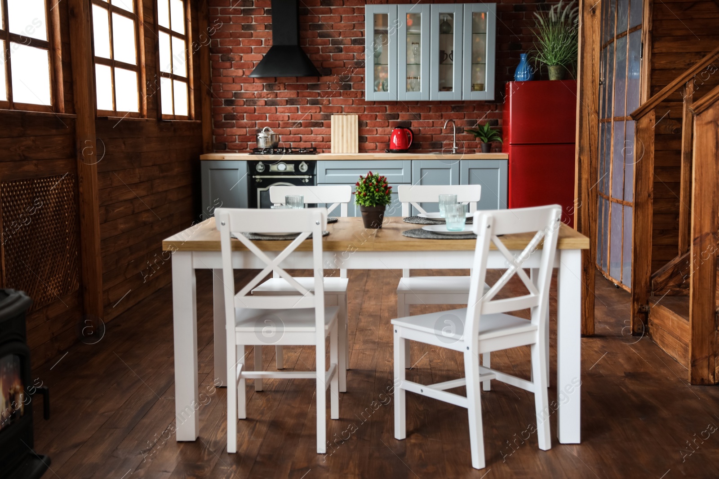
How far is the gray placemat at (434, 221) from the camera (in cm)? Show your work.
Edge pixels: (402, 219), (472, 222)
Real size ≈ 29.3 cm
Apparent size = sqrt((472 - 402)^2 + (222 - 219)^2) = 70 px
Focal length ≈ 680 px
Depth = focal length * real size / apparent size = 680 * 29.3 / 70 = 284.6 cm
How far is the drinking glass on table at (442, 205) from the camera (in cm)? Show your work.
Edge pixels: (444, 194), (444, 217)
Real size ≈ 8.4 cm
Apparent size = 217 - 194 = 23 px
Depth = focal length * real size / apparent size = 680 * 8.4 / 23 = 248.3 cm
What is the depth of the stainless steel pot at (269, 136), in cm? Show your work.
Edge pixels: (256, 138), (279, 138)
Real size ≈ 21.2 cm
Apparent size = 279 - 256 = 23 px
Depth = focal length * real size / apparent size = 680 * 21.2 / 23 = 626.8 cm
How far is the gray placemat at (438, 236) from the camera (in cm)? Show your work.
Edge pixels: (402, 232), (476, 237)
Real size ≈ 26.1 cm
Apparent size = sqrt((476 - 402)^2 + (237 - 232)^2) = 74 px
Depth = focal length * real size / apparent size = 680 * 26.1 / 74 = 239.8 cm
